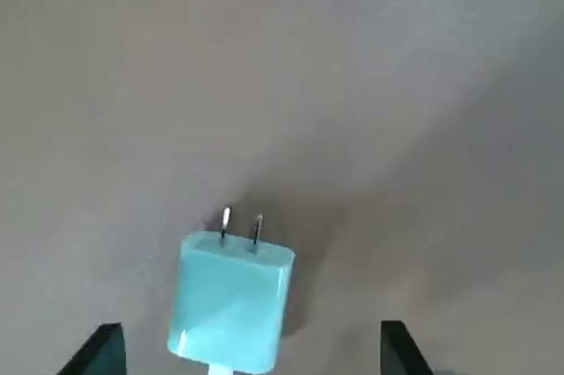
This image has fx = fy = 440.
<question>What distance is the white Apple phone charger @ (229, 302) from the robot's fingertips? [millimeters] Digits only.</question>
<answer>12</answer>
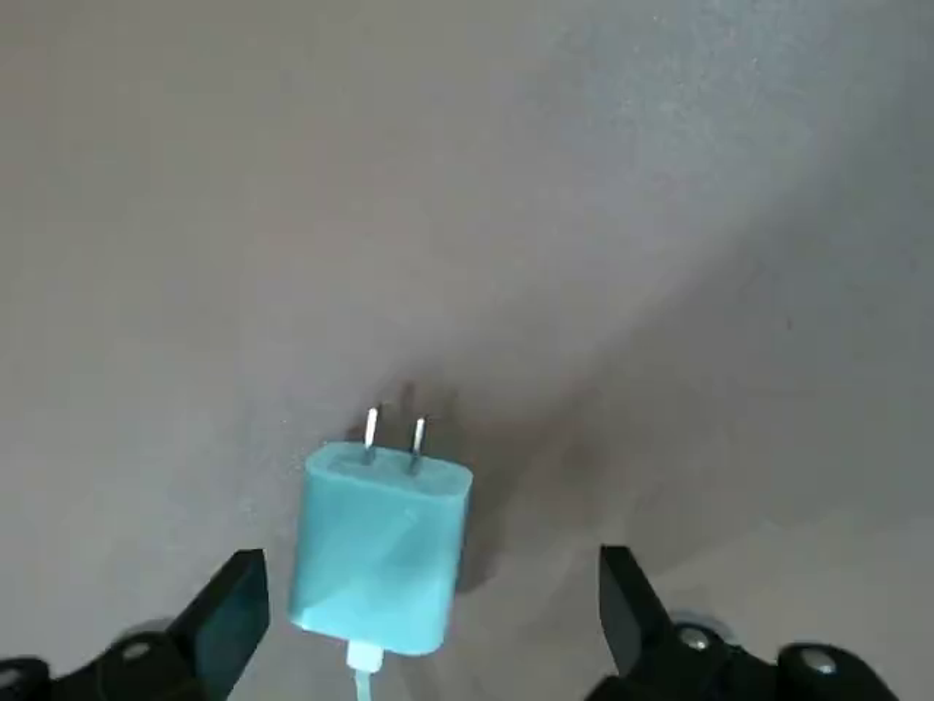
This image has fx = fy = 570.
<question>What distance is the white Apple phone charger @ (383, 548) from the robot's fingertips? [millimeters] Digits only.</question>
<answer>23</answer>
